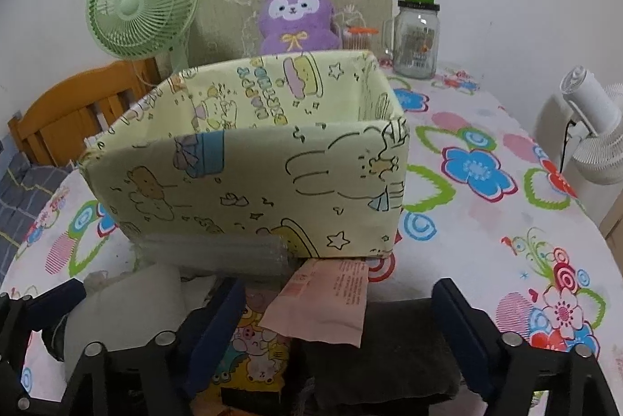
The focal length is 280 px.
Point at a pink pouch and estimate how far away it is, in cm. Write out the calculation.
Position in the image: (321, 304)
Opposite edges: (279, 293), (366, 304)
Size in pixels = √((366 - 279)² + (304 - 293)²) = 88 px
Physical size ≈ 3.8 cm
Distance from the camera = focal length · physical size / size in pixels = 280 · 3.8 / 88 = 12.1 cm
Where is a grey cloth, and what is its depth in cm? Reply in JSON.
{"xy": [404, 359], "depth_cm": 9.9}
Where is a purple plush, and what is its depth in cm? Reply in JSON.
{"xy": [296, 15], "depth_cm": 38.4}
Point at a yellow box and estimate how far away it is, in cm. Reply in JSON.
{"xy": [191, 162], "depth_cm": 11.5}
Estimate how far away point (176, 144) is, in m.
0.111
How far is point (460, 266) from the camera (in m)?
0.173
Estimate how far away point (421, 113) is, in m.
0.331
